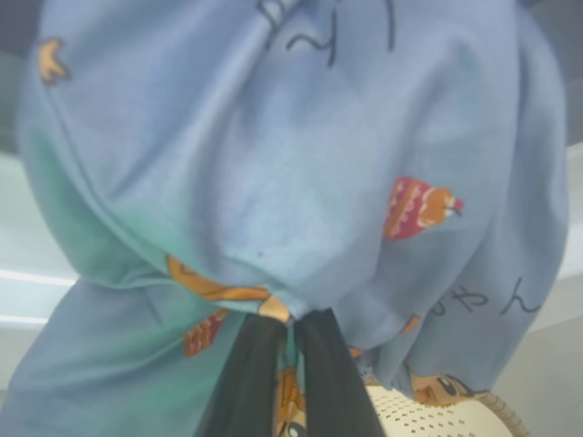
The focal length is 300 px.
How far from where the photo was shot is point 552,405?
0.331m

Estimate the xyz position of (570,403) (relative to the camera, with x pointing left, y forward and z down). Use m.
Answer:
(-0.333, 0.333, 0.223)

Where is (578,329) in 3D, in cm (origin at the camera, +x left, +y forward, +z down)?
(-39.9, 39.1, 15.6)

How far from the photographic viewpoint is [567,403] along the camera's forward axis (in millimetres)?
333

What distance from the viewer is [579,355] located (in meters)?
0.369

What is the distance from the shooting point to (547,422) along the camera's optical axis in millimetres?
319

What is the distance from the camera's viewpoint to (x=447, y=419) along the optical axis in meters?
0.223

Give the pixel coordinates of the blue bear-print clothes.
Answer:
(286, 152)

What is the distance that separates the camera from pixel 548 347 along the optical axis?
37.1 cm

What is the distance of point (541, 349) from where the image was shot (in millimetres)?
368

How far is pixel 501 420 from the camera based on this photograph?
0.204m
